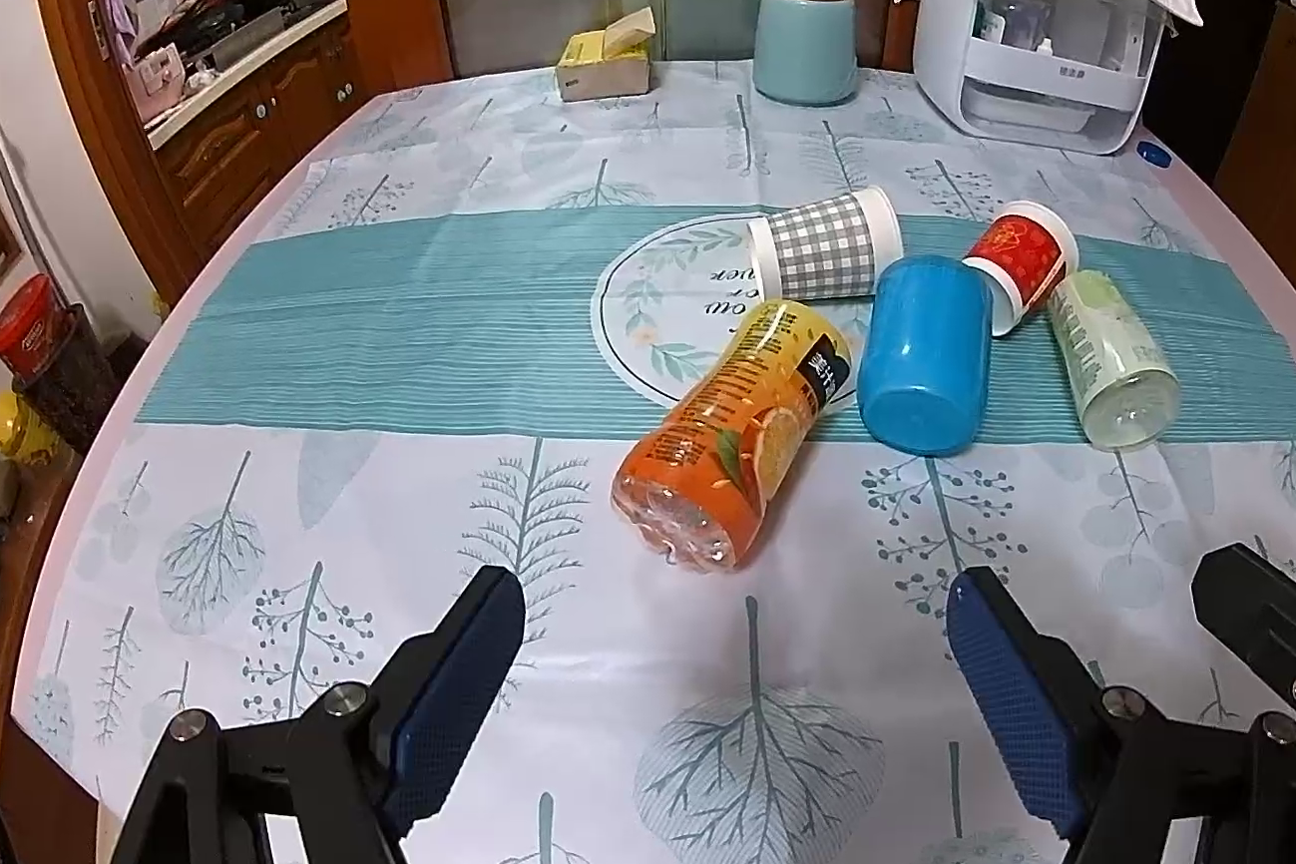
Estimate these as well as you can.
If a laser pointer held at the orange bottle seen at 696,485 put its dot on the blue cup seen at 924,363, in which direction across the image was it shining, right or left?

right

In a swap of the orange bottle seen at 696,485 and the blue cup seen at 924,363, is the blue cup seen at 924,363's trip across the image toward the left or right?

left

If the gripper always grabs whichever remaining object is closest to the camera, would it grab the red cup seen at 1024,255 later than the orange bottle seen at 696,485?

yes

